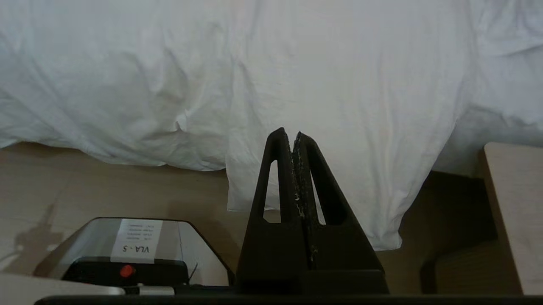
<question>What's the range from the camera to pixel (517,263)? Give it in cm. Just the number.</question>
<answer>38.1</answer>
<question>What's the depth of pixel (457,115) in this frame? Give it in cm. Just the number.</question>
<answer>45.7</answer>
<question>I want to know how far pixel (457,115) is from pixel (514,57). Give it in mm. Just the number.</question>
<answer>155</answer>
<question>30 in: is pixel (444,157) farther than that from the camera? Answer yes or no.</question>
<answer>No.</answer>
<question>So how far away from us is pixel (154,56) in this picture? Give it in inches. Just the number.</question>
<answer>19.8</answer>
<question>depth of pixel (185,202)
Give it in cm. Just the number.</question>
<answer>93.2</answer>
